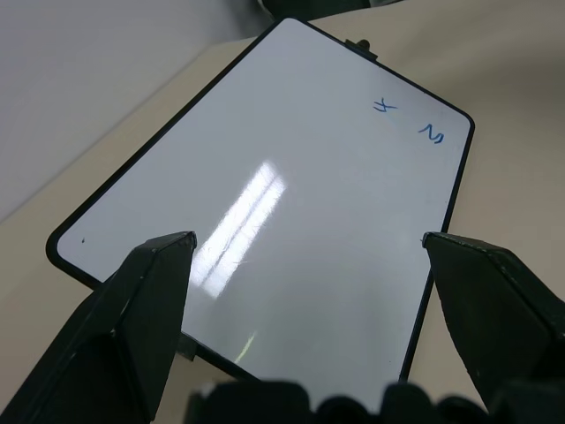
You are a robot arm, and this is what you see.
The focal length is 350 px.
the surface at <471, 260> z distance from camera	80 millimetres
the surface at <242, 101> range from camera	248 millimetres
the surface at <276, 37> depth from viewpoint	291 millimetres
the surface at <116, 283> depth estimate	67 millimetres
